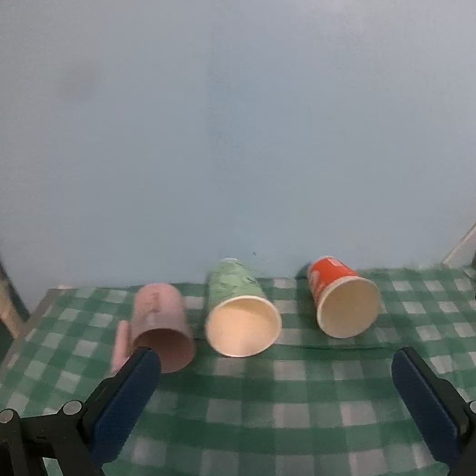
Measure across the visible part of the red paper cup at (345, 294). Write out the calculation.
Real size ≈ 8.2 cm
Opposite edges: (314, 301), (378, 288)
Apparent size = √((378 − 314)² + (301 − 288)²) = 65 px
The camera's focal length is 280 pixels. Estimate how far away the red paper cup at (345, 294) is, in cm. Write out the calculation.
Distance = focal length × real size ÷ apparent size = 280 × 8.2 ÷ 65 = 35.3 cm
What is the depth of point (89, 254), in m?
0.407
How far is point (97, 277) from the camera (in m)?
0.431
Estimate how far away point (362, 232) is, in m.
0.450
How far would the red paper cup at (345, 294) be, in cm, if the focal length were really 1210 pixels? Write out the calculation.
Distance = focal length × real size ÷ apparent size = 1210 × 8.2 ÷ 65 = 152.6 cm
